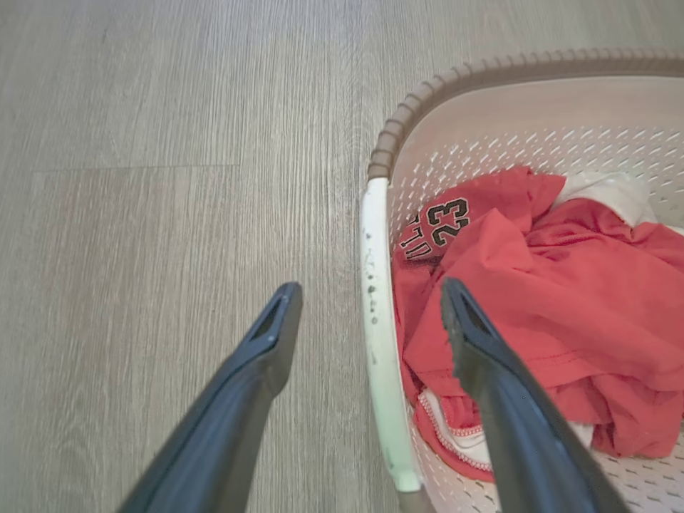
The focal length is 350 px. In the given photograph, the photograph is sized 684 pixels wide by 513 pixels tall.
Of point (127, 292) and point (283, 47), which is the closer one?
point (127, 292)

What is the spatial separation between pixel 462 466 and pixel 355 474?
0.090 m

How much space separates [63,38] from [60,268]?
25.1 cm

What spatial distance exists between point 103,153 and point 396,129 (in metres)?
0.298

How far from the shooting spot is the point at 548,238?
0.249 m

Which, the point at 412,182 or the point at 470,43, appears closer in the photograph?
the point at 412,182

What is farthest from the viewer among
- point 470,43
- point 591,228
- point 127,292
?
point 470,43

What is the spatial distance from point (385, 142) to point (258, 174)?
0.185 meters

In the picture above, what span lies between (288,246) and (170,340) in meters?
0.117

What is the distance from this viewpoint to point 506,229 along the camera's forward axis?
21.2cm

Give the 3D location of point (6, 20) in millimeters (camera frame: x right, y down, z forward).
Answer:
(-361, -253, 377)

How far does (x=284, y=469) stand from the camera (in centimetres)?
26.3

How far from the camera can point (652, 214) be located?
25.0cm

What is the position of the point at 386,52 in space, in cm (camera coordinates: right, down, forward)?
(4.6, -21.4, 35.1)

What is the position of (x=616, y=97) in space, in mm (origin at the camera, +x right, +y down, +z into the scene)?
(163, -95, 183)

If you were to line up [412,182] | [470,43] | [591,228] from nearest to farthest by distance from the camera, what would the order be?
[412,182], [591,228], [470,43]

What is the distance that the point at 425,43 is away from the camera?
0.353m

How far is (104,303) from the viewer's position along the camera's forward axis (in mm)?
298

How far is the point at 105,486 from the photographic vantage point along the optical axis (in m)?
0.267

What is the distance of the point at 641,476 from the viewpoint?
187 millimetres

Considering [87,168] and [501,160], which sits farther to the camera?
[87,168]

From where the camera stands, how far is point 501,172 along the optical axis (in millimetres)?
238

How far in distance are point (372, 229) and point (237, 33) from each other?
334 millimetres
